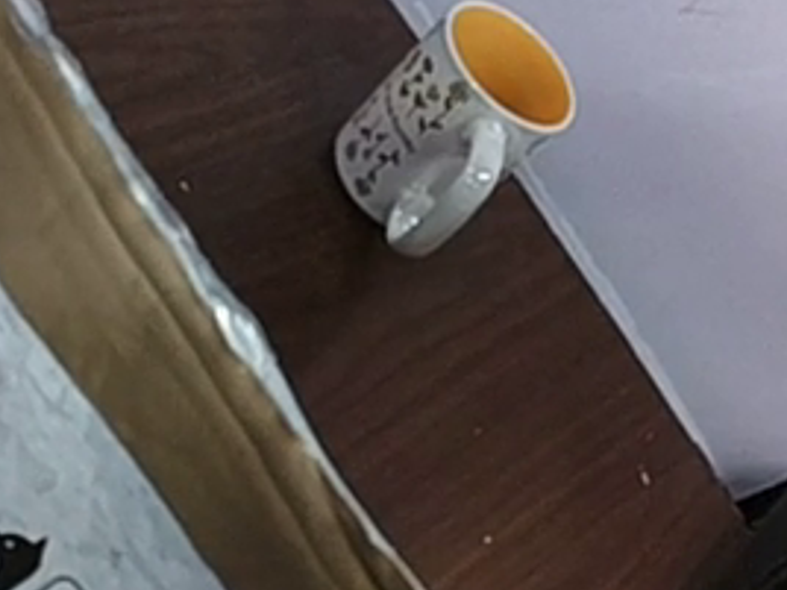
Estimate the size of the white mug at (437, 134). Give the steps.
Actual size ≈ 14.0 cm
Edge pixels: (363, 206), (542, 36)
Apparent size = √((542 - 363)² + (206 - 36)²) = 247 px
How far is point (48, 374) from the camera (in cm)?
12.7
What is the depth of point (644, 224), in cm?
68.3
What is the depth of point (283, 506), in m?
0.126
